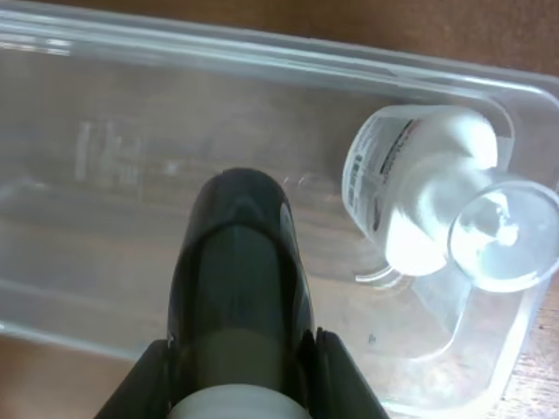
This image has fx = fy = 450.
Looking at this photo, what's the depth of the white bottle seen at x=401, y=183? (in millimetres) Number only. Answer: 160
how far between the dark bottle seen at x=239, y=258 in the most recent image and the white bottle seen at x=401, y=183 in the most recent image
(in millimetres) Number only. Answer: 84
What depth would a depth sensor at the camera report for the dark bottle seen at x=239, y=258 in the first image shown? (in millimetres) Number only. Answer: 95
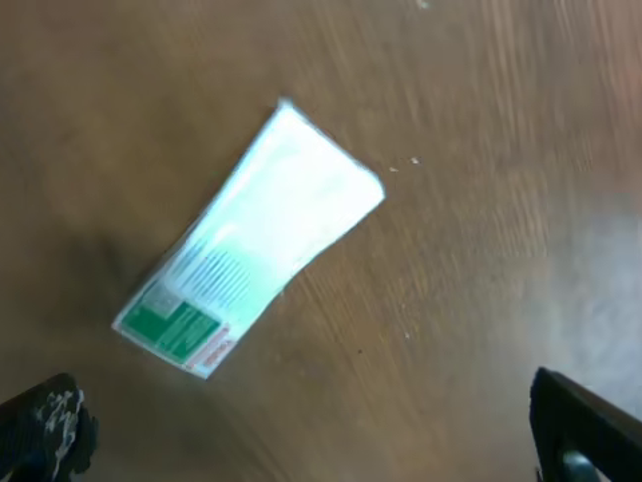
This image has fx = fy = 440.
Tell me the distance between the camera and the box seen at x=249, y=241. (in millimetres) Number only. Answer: 167
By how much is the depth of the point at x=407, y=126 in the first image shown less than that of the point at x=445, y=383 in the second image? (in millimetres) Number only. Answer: 75
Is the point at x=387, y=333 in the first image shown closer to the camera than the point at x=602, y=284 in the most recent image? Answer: no
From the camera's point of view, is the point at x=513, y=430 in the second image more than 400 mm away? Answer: no
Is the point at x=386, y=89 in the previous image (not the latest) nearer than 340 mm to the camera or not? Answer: yes
